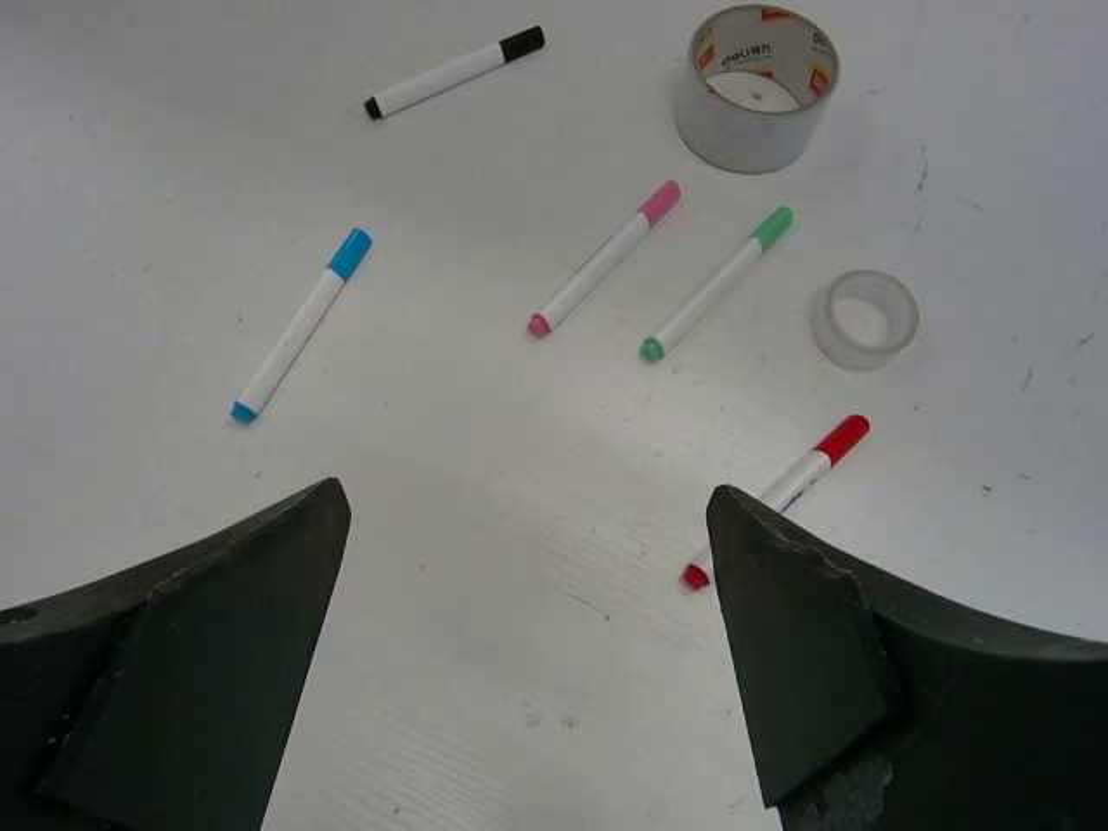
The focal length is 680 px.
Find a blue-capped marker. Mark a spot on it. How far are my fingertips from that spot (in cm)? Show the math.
Where the fingertips would meet: pixel (525, 501), depth ≈ 14.9 cm
Blue-capped marker: pixel (348, 258), depth ≈ 37.1 cm
Forward = object depth - fingertip depth = 37.1 - 14.9 = 22.2 cm
Right of the fingertips ≈ -10.6 cm
Down from the fingertips ≈ -10.8 cm
Distance = √(forward² + right² + down²) = √(22.2² + (-10.6)² + (-10.8)²) = 26.9 cm
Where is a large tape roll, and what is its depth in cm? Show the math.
Pixel: (755, 128)
Edge pixels: (685, 72), (824, 107)
Span in the image = √((824 - 685)² + (107 - 72)²) = 143 px
Real span ≈ 7.7 cm
Distance = focal length × real span / span in the image = 680 × 7.7 / 143 = 36.6 cm
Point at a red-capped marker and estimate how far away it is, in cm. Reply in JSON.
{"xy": [818, 463], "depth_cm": 33.1}
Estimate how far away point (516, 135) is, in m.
0.408
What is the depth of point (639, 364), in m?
0.358
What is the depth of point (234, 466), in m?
0.338
